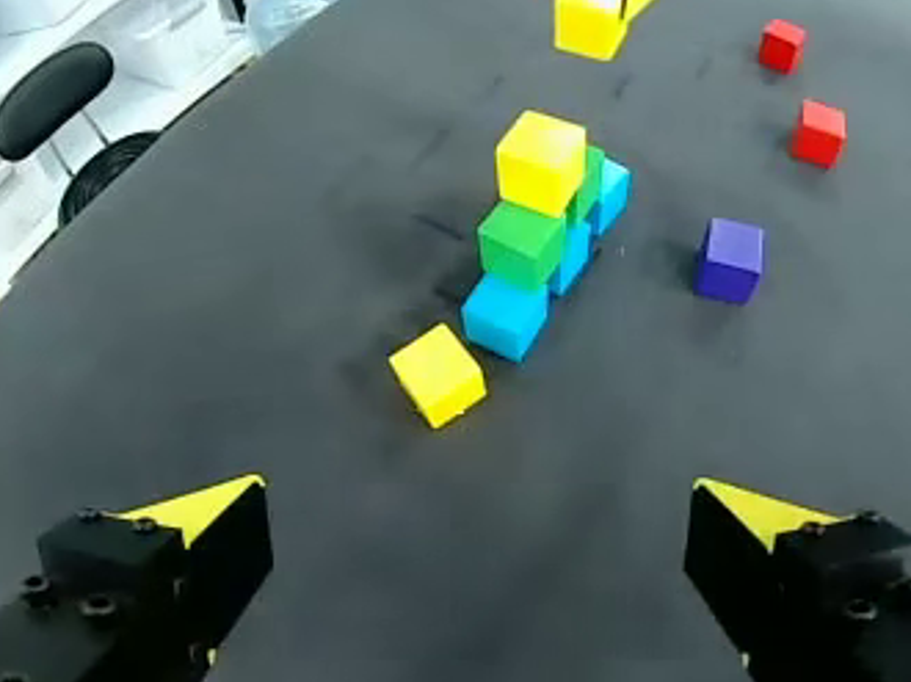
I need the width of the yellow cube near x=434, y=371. 1.3 inches
